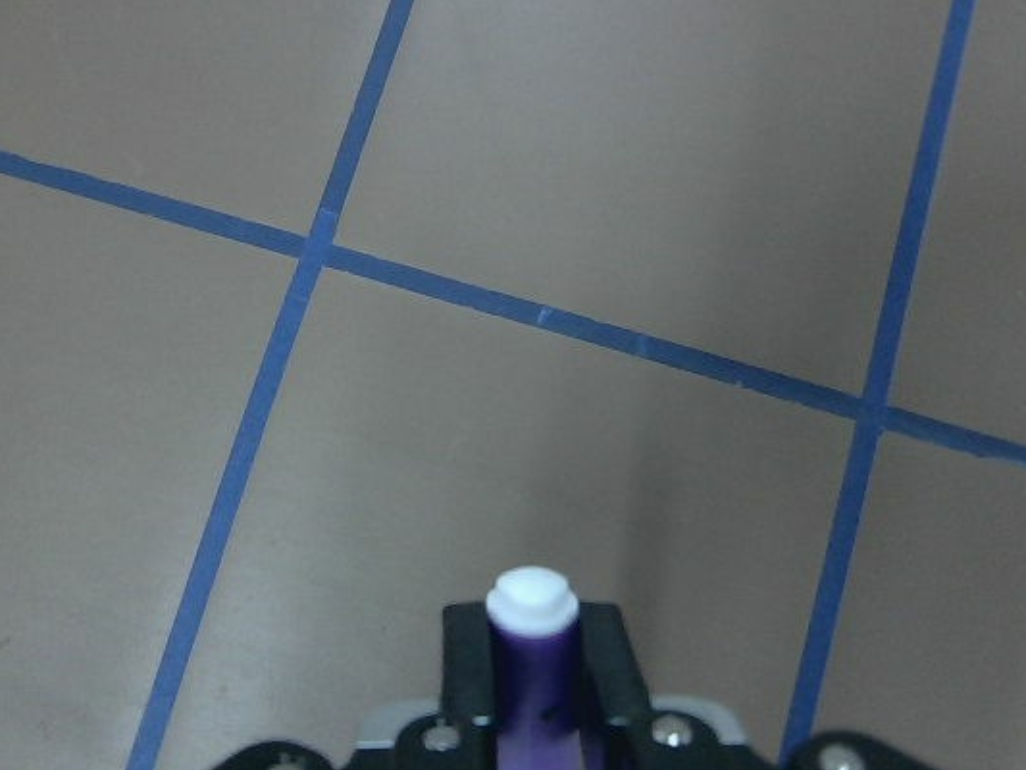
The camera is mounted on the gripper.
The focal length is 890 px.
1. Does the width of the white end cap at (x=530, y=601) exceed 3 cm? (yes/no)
no
